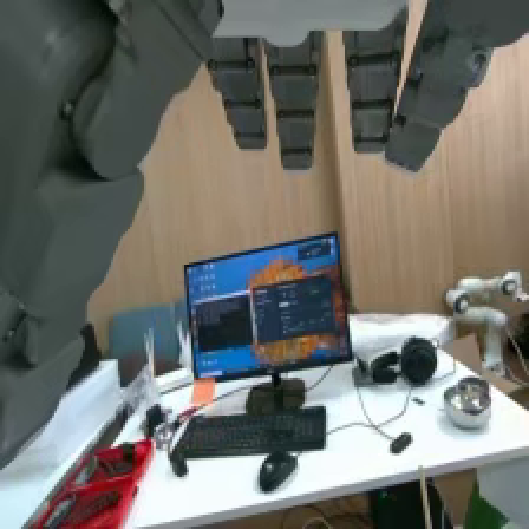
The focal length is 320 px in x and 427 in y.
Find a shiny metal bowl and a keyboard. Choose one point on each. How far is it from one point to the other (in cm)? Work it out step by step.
Shiny metal bowl: pixel (468, 405), depth ≈ 81.0 cm
Keyboard: pixel (253, 433), depth ≈ 94.3 cm
Offset across the image ≈ 55.8 cm
Depth offset = 94.3 - 81.0 = 13.3 cm
Distance = √(offset across the image² + depth offset²) = √(55.8² + 13.3²) = 57.4 cm
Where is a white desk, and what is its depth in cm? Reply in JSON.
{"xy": [353, 473], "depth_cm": 75.0}
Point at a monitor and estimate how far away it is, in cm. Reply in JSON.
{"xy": [275, 305], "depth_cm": 110.2}
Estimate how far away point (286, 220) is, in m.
2.801
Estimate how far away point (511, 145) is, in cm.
261.8
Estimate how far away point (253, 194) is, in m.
2.778
